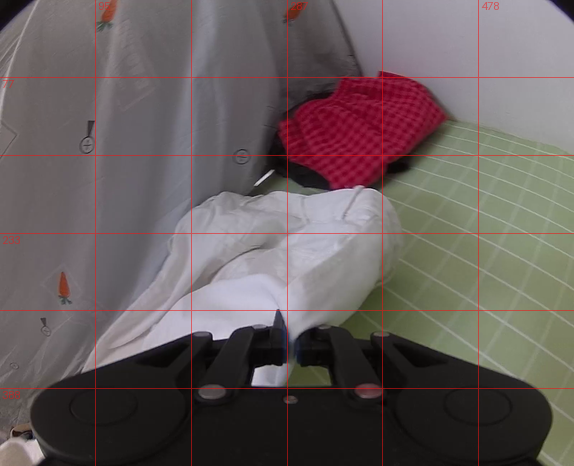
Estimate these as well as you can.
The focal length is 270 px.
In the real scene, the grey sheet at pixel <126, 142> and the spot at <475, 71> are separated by 56.4 centimetres, point to point.
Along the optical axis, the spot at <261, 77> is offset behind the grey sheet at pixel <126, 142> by 5.4 centimetres.
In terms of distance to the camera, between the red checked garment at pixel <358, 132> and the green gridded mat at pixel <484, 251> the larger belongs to the red checked garment.
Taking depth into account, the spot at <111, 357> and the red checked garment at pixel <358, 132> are 60.5 centimetres apart.
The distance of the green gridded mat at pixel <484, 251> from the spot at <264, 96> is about 40.9 centimetres.
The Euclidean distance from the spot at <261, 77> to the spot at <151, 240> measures 34.1 centimetres.
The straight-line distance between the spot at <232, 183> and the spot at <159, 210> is 13.7 centimetres.
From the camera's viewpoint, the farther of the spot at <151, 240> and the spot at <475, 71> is the spot at <151, 240>.
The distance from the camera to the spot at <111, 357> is 40.6 centimetres.
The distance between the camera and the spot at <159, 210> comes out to 41.0 centimetres.
